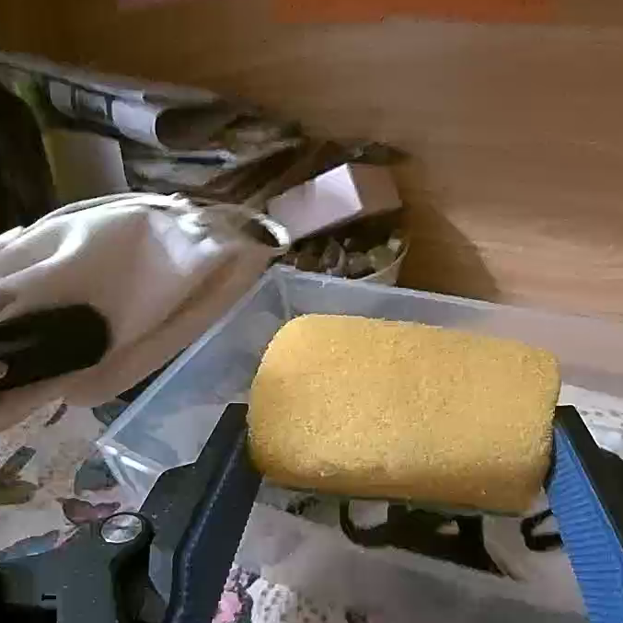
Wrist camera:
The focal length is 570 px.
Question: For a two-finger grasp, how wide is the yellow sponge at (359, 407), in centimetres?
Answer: approx. 3.5 centimetres

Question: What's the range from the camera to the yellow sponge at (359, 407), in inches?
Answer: approx. 4.1 inches

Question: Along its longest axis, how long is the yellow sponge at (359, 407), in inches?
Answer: approx. 2.3 inches

